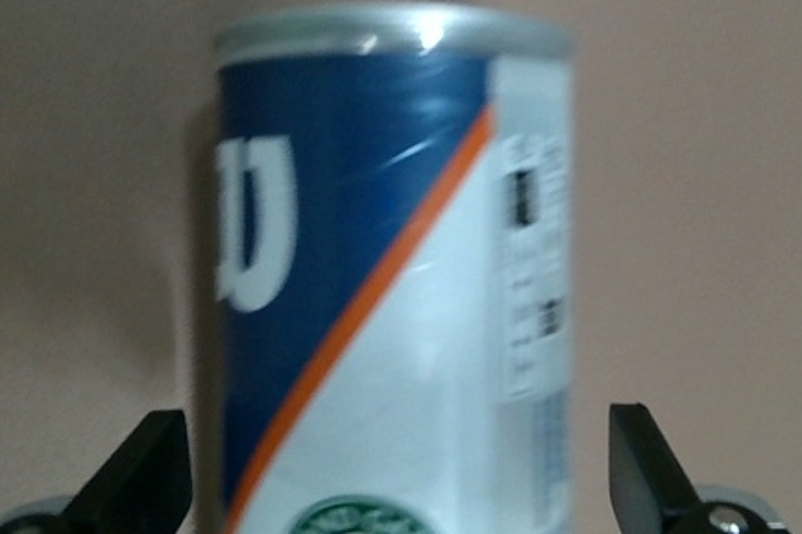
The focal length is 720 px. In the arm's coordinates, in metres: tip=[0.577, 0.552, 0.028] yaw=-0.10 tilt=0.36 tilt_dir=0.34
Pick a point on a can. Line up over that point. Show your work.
Can: at (390, 309)
Where the gripper would land: (400, 425)
Gap right in the image ≈ -0.010 m
Gap up in the image ≈ 0.032 m
Image right, in the arm's axes = (cos(yaw), sin(yaw)) = (cos(-0.10), sin(-0.10)) = (0.995, -0.100)
Image up, in the arm's axes = (-sin(yaw), cos(yaw)) = (0.100, 0.995)
Move = gap right × image right + gap up × image up = -0.010 × (0.995, -0.100) + 0.032 × (0.100, 0.995) = (-0.007, 0.033) m
New position = tip + move = (0.577, 0.552) + (-0.007, 0.033) = (0.570, 0.585) m
Length of the move = √((-0.007)² + 0.033²) = 0.034 m
Already lined up (within 0.02 m)? 0.034 ≥ 0.02, so no
